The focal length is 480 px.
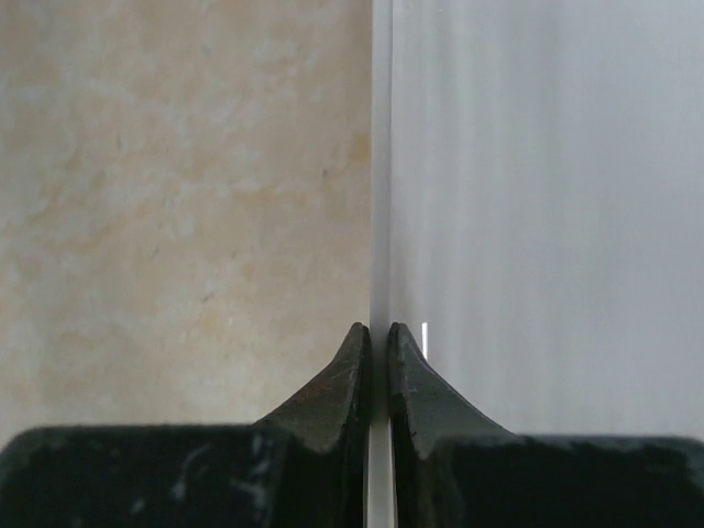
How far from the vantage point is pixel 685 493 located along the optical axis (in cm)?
2.9

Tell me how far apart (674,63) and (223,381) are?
0.326 m

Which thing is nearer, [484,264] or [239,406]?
[484,264]

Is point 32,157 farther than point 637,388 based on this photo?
Yes

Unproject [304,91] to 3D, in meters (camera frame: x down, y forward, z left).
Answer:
(-0.113, 0.318, 0.031)

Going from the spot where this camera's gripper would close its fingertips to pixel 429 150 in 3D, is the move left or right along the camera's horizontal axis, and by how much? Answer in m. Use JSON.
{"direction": "right", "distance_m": 0.026}

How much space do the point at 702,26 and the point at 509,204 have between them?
0.386 ft

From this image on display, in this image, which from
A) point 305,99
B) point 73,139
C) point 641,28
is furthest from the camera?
point 73,139

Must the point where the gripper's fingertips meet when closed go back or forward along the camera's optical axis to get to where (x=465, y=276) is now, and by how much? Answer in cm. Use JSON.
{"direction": "forward", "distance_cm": 6.9}

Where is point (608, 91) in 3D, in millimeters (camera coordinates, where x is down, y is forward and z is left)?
(-79, 206, -117)

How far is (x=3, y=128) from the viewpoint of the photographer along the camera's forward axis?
378mm

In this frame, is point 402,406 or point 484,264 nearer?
point 402,406

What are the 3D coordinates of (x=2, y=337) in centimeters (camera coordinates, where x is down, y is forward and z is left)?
(5.7, 39.0, 26.8)

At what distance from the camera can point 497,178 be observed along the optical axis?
214 mm

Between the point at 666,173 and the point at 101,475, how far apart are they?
24.3cm

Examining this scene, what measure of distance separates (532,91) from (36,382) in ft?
1.327

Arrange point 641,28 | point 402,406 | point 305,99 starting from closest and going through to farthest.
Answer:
point 402,406 < point 641,28 < point 305,99

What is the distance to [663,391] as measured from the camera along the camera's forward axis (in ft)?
0.697

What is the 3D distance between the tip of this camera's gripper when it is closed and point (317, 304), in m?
0.177

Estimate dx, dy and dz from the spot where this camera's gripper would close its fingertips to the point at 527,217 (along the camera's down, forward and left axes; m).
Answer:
(-0.043, 0.065, -0.071)

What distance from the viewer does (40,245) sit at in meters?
0.376

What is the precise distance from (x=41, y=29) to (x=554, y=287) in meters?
0.396

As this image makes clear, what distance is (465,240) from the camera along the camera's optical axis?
0.712 ft

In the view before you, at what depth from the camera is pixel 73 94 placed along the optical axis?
36.1 cm

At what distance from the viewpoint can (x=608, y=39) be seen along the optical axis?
204 millimetres

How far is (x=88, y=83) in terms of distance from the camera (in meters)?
0.358

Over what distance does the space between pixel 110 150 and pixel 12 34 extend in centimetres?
11.5
